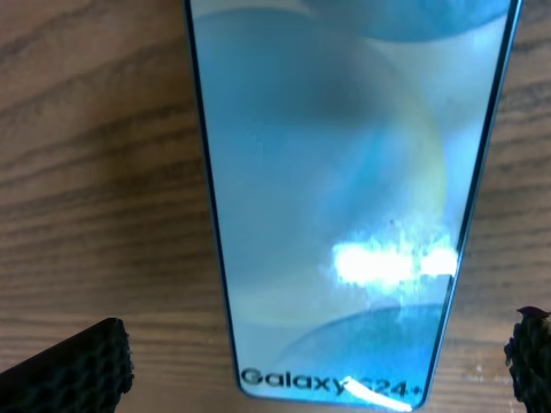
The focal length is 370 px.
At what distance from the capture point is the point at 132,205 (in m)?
0.13

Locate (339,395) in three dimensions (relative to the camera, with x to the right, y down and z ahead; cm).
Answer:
(2.5, 7.4, 14.4)

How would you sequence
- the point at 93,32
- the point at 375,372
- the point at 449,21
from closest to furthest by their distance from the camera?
the point at 449,21 → the point at 93,32 → the point at 375,372

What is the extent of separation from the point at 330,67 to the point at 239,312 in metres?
0.09

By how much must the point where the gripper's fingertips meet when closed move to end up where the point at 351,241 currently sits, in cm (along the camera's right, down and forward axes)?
(1.5, -2.3, 1.6)

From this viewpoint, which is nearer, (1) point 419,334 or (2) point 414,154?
(2) point 414,154

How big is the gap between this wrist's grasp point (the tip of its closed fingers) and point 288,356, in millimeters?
49

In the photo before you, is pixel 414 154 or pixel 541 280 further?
pixel 541 280

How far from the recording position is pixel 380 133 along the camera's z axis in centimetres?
9.4

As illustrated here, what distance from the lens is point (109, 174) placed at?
0.12 metres

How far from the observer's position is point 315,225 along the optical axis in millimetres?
110

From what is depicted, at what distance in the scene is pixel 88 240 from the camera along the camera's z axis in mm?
138

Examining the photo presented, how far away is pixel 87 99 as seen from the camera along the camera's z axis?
113mm

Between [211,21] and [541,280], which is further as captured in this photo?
[541,280]

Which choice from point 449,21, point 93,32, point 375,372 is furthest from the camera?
point 375,372

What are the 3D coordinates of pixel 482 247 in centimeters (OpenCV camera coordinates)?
(6.6, 1.3, 11.3)

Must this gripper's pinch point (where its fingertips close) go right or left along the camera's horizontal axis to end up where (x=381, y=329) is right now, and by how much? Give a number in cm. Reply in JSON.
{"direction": "right", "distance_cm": 2.8}

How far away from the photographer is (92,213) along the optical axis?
132mm

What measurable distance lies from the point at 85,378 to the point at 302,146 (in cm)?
6.9

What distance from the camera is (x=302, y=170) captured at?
102 mm

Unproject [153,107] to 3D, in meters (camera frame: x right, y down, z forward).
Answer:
(-0.035, -0.028, 0.110)

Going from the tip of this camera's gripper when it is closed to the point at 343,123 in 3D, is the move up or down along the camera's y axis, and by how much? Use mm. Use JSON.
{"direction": "up", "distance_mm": 55}

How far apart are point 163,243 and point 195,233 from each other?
0.043ft

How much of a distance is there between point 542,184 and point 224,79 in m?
0.09

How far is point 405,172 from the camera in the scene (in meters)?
0.10

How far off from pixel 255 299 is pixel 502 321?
8.8 centimetres

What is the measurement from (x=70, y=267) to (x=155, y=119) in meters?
0.07
